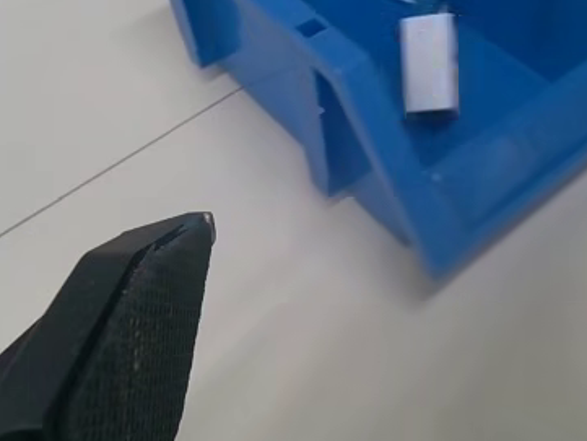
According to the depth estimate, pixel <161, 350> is 85 mm from the camera.
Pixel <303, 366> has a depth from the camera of 193 mm.
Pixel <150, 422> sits 80 mm from the camera.
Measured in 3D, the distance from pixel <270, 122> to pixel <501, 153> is 100 mm.
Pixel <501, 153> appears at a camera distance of 177 mm.
